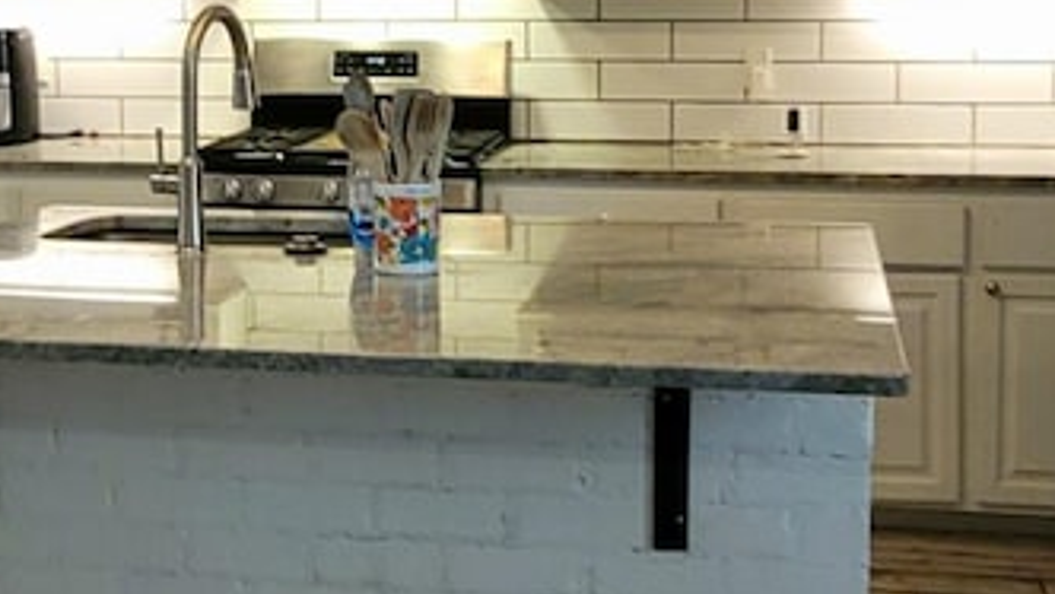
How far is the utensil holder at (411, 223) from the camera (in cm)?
299.6
